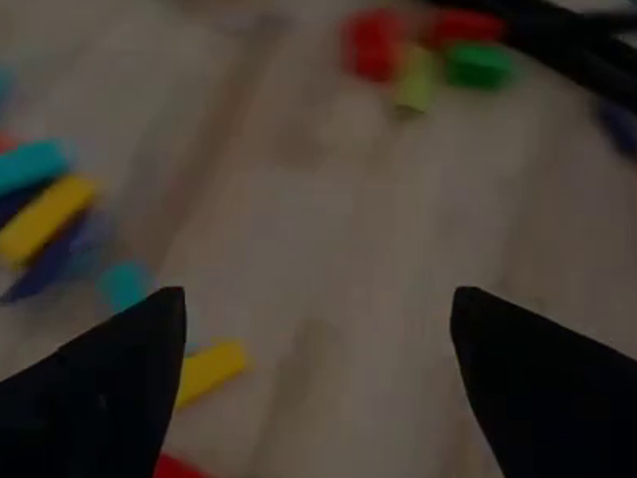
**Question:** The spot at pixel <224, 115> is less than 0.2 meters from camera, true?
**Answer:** no

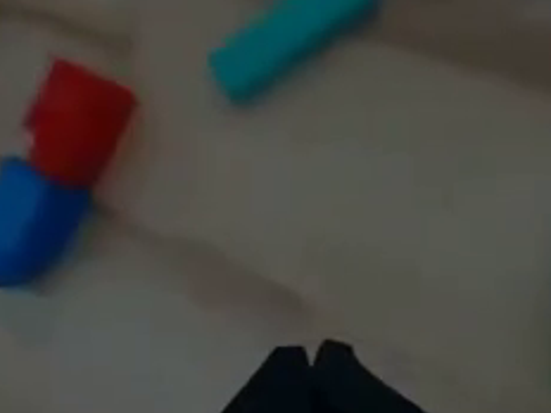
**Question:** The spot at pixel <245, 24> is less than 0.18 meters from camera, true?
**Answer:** no

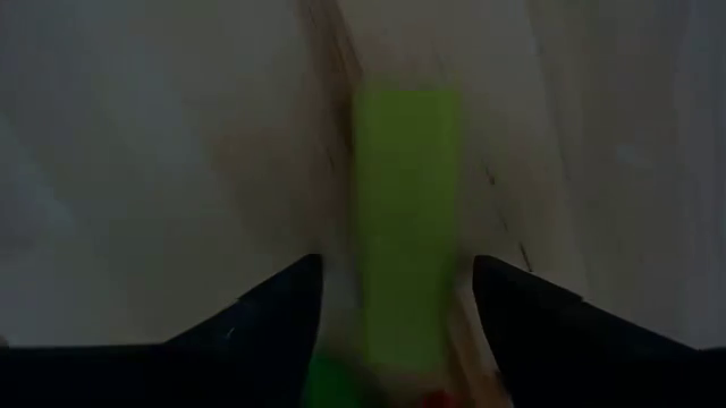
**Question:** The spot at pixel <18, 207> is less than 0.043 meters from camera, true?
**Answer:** no

